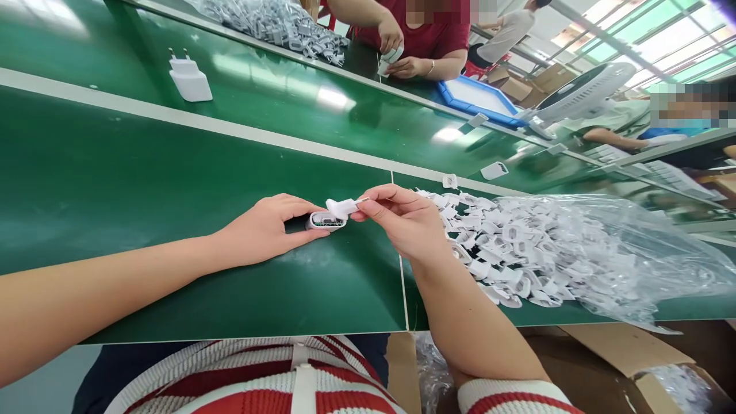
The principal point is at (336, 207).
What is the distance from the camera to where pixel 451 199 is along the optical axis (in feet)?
1.23

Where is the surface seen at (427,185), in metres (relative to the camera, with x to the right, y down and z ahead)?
(0.209, -0.068, 0.419)

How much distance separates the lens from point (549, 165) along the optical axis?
153.4cm

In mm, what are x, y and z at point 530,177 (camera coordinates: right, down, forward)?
(1727, -360, 1625)

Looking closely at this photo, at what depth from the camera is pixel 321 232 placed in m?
0.24

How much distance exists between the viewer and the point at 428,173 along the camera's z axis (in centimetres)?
42.3

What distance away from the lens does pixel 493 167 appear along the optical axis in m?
0.49

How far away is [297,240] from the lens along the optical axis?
0.719 feet

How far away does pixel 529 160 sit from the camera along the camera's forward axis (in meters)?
1.47

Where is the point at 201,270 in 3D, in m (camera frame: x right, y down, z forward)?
(-0.132, 0.081, 0.178)

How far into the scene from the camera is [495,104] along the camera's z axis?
2.594ft

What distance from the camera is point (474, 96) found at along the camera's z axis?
752 mm
